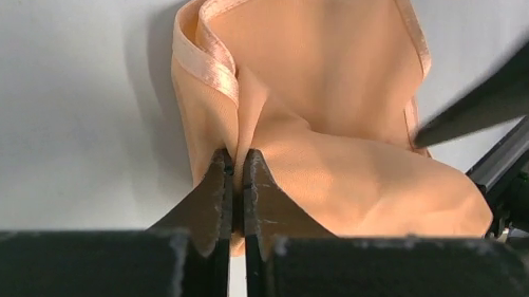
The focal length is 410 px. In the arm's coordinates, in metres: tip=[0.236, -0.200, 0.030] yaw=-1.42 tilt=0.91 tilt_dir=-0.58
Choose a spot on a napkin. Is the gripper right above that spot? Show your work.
Napkin: pixel (325, 86)
Where the gripper would land: (199, 142)
Gap right in the image ≈ 0.078 m
Gap up in the image ≈ 0.013 m
Image right, in the arm's axes = (cos(yaw), sin(yaw)) = (cos(-1.42), sin(-1.42)) = (0.150, -0.989)
Image up, in the arm's axes = (-sin(yaw), cos(yaw)) = (0.989, 0.150)
Move = gap right × image right + gap up × image up = 0.078 × (0.150, -0.989) + 0.013 × (0.989, 0.150) = (0.025, -0.075) m
Target = tip + move = (0.236, -0.200) + (0.025, -0.075) = (0.261, -0.275) m
Length of the move = √(0.025² + (-0.075)²) = 0.079 m
Lined up (within 0.02 m)? 0.079 ≥ 0.02, so no
